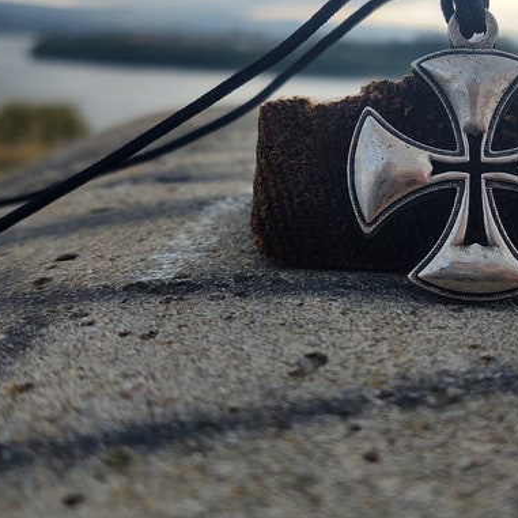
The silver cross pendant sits 176 mm from the camera.
